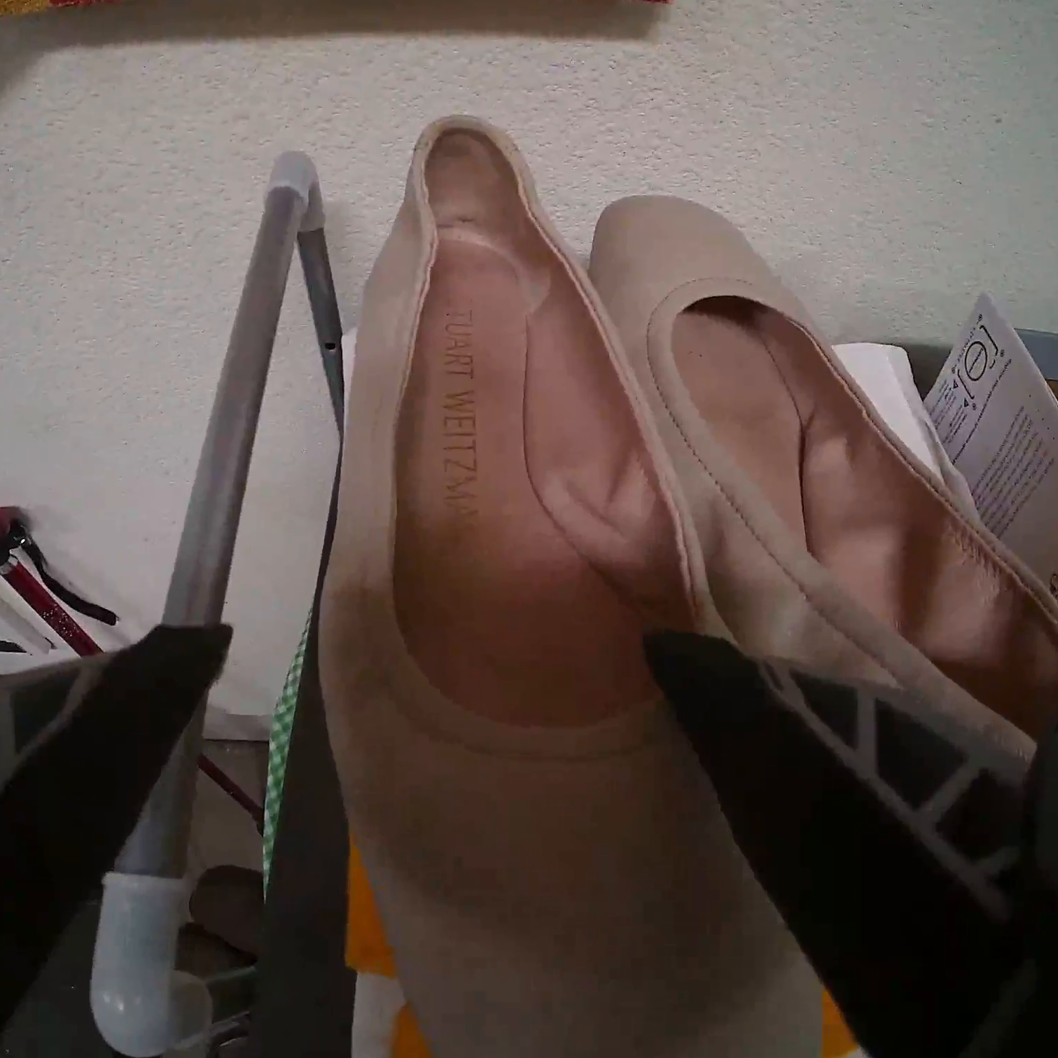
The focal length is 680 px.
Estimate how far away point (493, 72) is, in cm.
27.8
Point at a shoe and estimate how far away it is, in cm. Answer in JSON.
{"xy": [487, 476], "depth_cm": 19.1}
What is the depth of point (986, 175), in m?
0.300
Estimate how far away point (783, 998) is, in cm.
8.9
